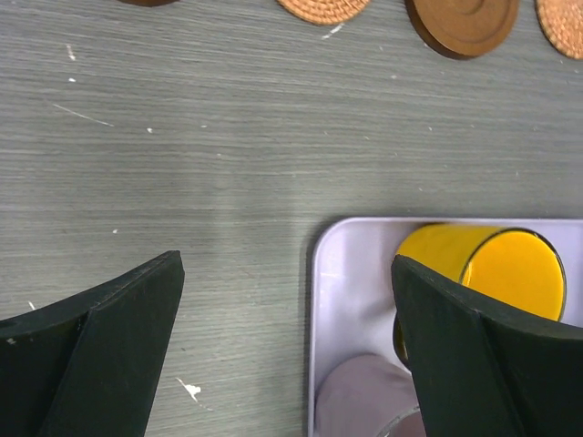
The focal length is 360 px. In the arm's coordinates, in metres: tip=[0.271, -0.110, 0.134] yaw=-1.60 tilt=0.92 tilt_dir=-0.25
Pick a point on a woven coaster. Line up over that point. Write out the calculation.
Woven coaster: at (559, 15)
Where the gripper would land: (242, 243)
Offset right in the image ≈ 0.290 m
Offset up in the image ≈ 0.212 m
Image right, in the arm's axes = (cos(yaw), sin(yaw)) = (cos(-1.60), sin(-1.60)) = (-0.029, -1.000)
Image up, in the arm's axes = (-sin(yaw), cos(yaw)) = (1.000, -0.029)
Move = offset right · image right + offset up · image up = 0.290 · (-0.029, -1.000) + 0.212 · (1.000, -0.029) = (0.204, -0.296) m
Goal = tip + move = (0.271, -0.110) + (0.204, -0.296) = (0.475, -0.406) m
Length of the move = √(0.204² + (-0.296)²) = 0.359 m
Lined up before moving (within 0.02 m)? 0.359 ≥ 0.02, so no
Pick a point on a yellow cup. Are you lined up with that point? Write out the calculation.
Yellow cup: at (508, 264)
Where the gripper would land: (242, 243)
Offset right in the image ≈ 0.180 m
Offset up in the image ≈ -0.013 m
Image right, in the arm's axes = (cos(yaw), sin(yaw)) = (cos(-1.60), sin(-1.60)) = (-0.029, -1.000)
Image up, in the arm's axes = (-sin(yaw), cos(yaw)) = (1.000, -0.029)
Move = offset right · image right + offset up · image up = 0.180 · (-0.029, -1.000) + (-0.013) · (1.000, -0.029) = (-0.018, -0.180) m
Goal = tip + move = (0.271, -0.110) + (-0.018, -0.180) = (0.253, -0.290) m
Length of the move = √((-0.018)² + (-0.180)²) = 0.181 m
Lined up (within 0.02 m)? 0.181 ≥ 0.02, so no
